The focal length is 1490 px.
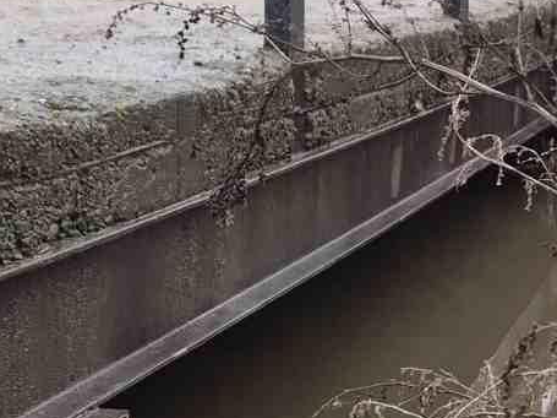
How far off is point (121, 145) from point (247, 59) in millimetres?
845

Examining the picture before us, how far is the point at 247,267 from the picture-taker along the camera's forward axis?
369 cm

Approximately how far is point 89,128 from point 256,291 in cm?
87

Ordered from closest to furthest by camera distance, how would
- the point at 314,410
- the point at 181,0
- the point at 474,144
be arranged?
the point at 314,410 → the point at 474,144 → the point at 181,0

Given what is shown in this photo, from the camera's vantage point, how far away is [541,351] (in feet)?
16.4

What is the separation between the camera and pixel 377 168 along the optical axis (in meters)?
4.59

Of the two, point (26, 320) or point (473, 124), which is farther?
point (473, 124)

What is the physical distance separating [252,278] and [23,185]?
3.46 ft

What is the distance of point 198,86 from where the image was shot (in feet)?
11.4

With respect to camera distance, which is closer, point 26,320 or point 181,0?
point 26,320

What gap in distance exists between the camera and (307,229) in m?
4.05

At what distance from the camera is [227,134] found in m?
3.58

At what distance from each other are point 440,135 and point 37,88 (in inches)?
86.9

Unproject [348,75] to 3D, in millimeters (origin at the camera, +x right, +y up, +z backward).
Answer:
(187, 360, -4020)

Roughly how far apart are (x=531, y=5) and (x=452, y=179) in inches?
66.6

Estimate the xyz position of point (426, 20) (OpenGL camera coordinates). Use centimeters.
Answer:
(53, 67, -530)

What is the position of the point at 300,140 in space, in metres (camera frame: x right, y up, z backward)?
(0.06, 0.18, -3.95)

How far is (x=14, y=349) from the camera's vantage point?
2739 millimetres

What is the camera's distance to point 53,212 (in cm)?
284

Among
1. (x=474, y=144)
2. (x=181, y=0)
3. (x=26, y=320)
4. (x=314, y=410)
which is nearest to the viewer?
(x=26, y=320)

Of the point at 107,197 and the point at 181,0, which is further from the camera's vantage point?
the point at 181,0

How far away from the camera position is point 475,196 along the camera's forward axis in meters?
7.52

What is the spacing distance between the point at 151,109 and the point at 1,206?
0.62m
